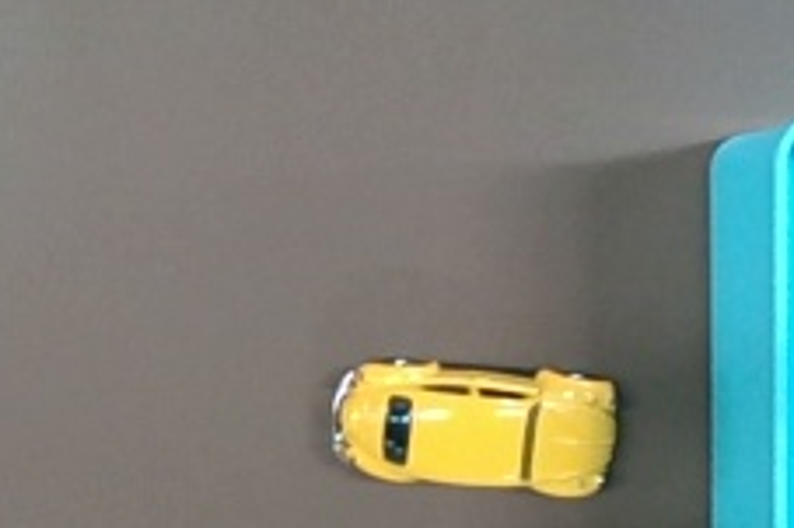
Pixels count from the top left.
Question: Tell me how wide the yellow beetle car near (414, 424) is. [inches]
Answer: Somewhere near 1.7 in.

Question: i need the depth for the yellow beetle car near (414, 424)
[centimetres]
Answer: I'd estimate 50.7 cm.

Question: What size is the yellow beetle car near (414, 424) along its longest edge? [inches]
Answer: 4.2 in, roughly.

